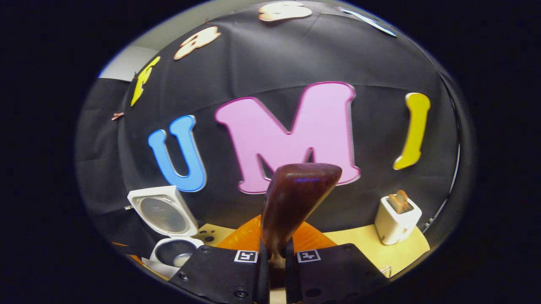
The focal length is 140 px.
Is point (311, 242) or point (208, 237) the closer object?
point (311, 242)

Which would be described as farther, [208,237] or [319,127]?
[208,237]

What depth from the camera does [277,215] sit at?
0.06 meters

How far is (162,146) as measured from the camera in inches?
15.57

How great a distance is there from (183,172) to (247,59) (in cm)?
47.2

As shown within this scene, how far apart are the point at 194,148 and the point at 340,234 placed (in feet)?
2.26

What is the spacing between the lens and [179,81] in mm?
308

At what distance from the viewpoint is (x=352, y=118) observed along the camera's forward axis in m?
0.28

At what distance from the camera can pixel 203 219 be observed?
557 mm

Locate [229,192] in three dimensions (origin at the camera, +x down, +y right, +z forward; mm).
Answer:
(137, -141, 425)

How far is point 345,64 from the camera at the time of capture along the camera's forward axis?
235mm

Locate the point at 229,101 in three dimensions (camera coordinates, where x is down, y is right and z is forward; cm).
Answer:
(-16.1, -11.2, 31.8)

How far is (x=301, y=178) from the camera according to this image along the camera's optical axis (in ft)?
0.19

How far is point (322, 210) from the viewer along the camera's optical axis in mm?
416

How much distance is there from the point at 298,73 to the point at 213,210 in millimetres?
622

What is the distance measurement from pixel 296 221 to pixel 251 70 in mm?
367

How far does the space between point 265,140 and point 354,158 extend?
9.51 inches

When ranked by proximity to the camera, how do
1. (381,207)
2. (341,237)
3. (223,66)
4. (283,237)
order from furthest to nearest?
(341,237), (381,207), (223,66), (283,237)

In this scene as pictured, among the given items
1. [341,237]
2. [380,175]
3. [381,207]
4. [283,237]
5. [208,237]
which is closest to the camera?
[283,237]

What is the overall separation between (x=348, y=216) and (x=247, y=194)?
39.2cm

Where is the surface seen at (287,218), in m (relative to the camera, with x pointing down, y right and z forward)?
(0.037, 0.008, 0.064)

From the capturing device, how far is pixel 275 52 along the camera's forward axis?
0.838 ft

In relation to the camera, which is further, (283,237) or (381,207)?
(381,207)
